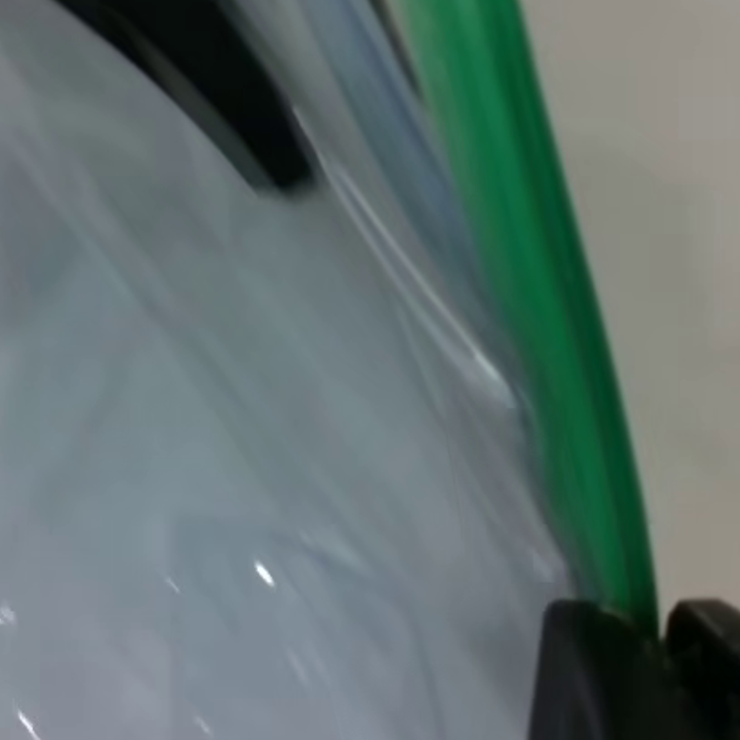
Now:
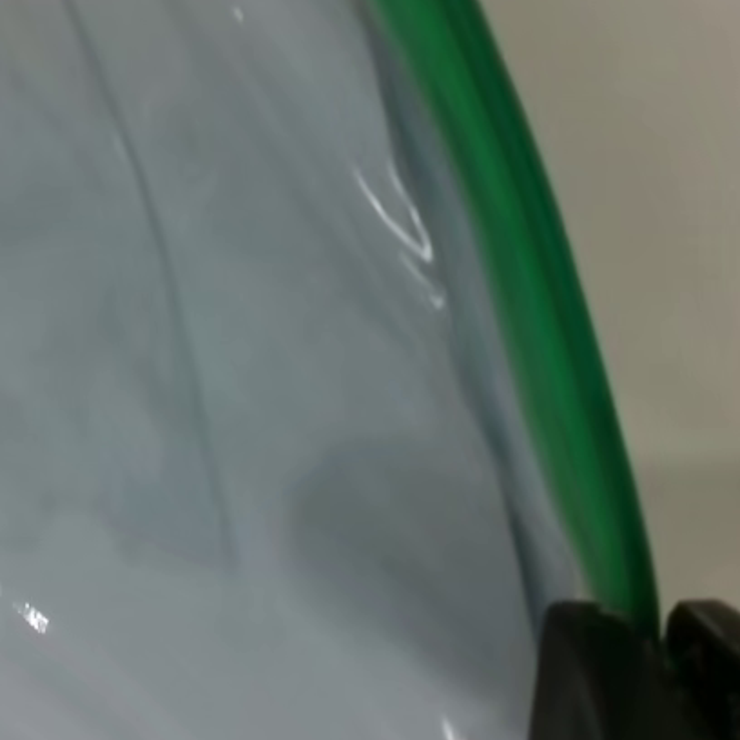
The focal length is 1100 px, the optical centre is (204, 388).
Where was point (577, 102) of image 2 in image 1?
[709, 483]
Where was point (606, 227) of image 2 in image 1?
[736, 596]
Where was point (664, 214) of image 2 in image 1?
out of view
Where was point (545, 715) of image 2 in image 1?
on the gripper
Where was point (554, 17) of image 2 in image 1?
[688, 407]
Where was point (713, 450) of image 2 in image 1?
out of view
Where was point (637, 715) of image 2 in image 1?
on the gripper
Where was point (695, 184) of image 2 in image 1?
out of view
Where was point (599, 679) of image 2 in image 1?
on the gripper
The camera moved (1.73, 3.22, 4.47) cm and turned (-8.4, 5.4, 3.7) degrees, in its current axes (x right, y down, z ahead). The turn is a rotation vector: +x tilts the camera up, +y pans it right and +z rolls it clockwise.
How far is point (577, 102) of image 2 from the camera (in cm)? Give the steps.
In image 1: (709, 483)
Lens distortion: small
With the camera's turn undone = (709, 483) rotated by (8.4, -5.4, -3.7) degrees = (588, 293)
Shift in y = 293 − 102 = 191 px
Pixels from centre = 293 − 388 = -95 px
Depth = (focal length × move down − pixels from centre × move ahead) / shift = (1100 × 3.22 − (-95) × 4.47) / 191 = (3542 − (-424.65)) / 191 = 3966.65 / 191 = 20.8 cm
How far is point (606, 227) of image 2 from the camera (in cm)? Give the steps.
In image 1: (736, 596)
Lens distortion: small
With the camera's turn undone = (736, 596) rotated by (8.4, -5.4, -3.7) degrees = (613, 398)
Shift in y = 398 − 227 = 171 px
Pixels from centre = 398 − 388 = 10 px
Depth = (focal length × move down − pixels from centre × move ahead) / shift = (1100 × 3.22 − 10 × 4.47) / 171 = (3542 − 44.7) / 171 = 3497.3 / 171 = 20.5 cm
